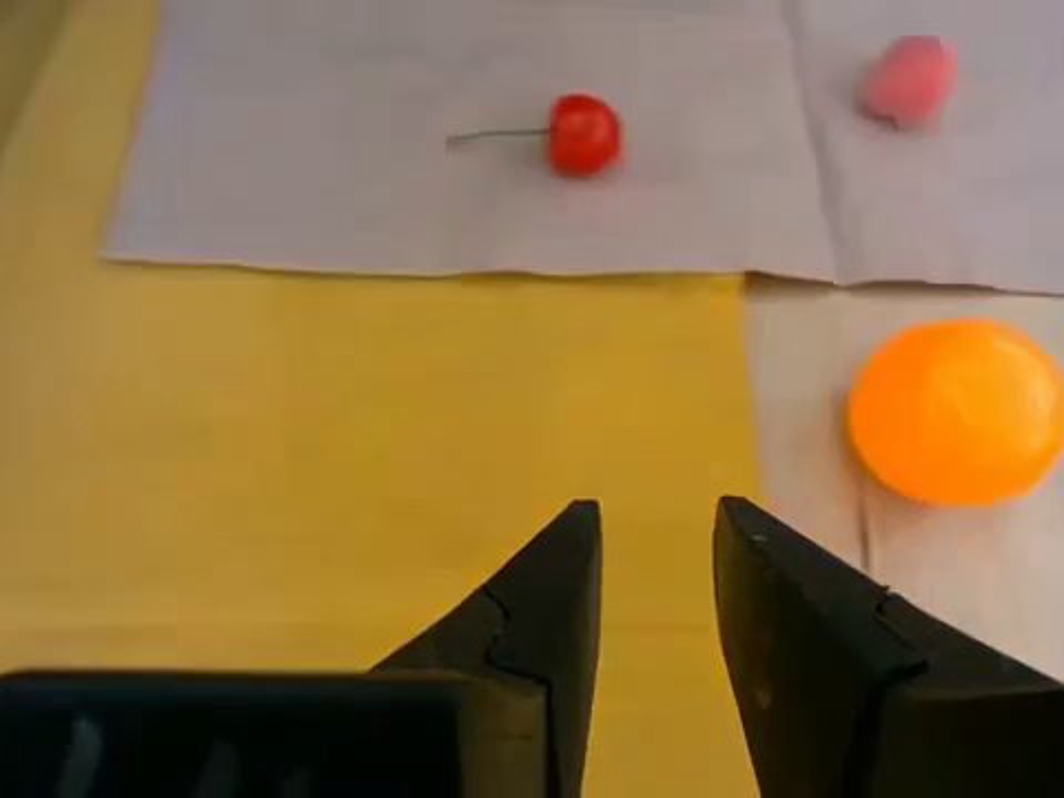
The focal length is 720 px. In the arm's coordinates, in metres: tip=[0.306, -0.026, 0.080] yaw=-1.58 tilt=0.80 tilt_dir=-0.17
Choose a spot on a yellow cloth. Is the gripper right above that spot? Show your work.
Yellow cloth: pixel (236, 462)
Where the gripper would land: (564, 618)
Offset right in the image: about -0.086 m
Offset up in the image: about 0.038 m
Image right, in the arm's axes = (cos(yaw), sin(yaw)) = (cos(-1.58), sin(-1.58)) = (-0.009, -1.000)
Image up, in the arm's axes = (-sin(yaw), cos(yaw)) = (1.000, -0.009)
Move = offset right * image right + offset up * image up = -0.086 * (-0.009, -1.000) + 0.038 * (1.000, -0.009) = (0.039, 0.086) m
New position = tip + move = (0.306, -0.026) + (0.039, 0.086) = (0.345, 0.060) m
Length of the move = sqrt(0.039^2 + 0.086^2) = 0.094 m
Lined up (within 0.02 m)? 0.094 >= 0.02, so no
